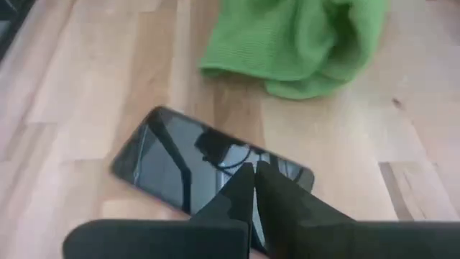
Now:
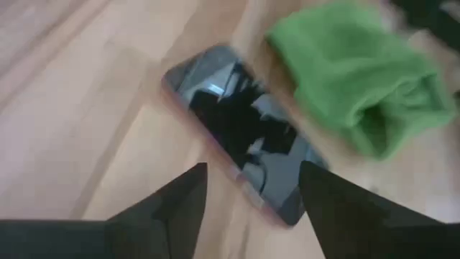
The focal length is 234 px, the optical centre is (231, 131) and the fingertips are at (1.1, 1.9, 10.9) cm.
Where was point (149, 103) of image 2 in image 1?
[111, 196]
